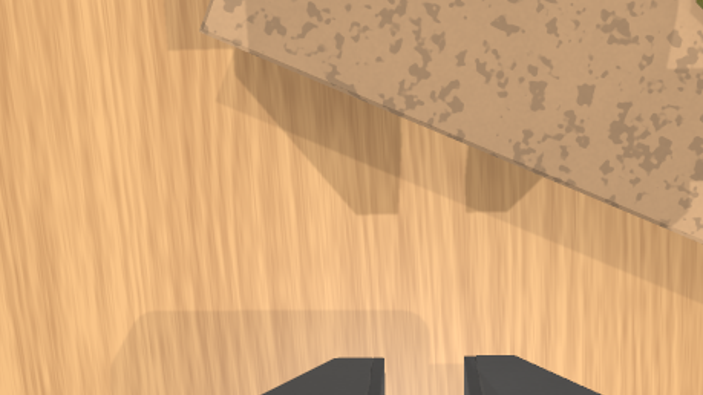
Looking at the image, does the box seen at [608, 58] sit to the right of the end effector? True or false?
true
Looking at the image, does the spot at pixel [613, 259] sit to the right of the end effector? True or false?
true
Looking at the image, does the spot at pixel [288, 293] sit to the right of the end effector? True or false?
false
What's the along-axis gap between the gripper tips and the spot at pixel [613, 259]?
about 3.0 centimetres
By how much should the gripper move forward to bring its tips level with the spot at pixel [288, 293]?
about 3.0 centimetres
